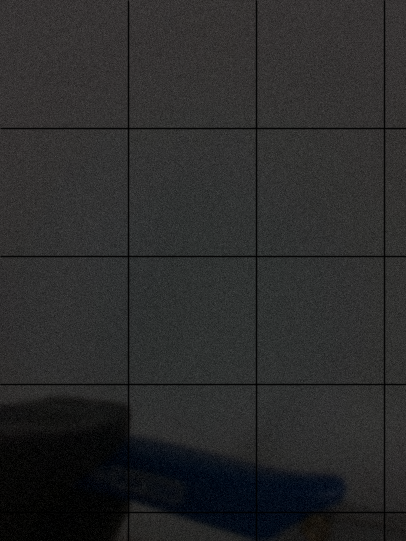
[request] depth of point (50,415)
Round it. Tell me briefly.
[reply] About 10 cm from the camera.
